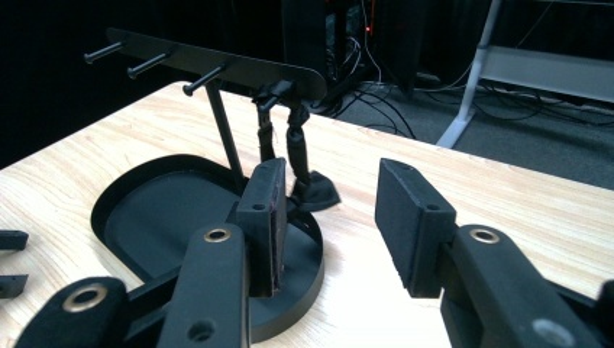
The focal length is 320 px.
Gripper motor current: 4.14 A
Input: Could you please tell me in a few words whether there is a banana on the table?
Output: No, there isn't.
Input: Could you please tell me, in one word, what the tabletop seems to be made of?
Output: Wood
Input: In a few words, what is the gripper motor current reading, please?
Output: It is 4.14 A.
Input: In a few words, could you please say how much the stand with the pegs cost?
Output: Sorry, the photo can't show that.
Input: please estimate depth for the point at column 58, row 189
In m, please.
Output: 0.445
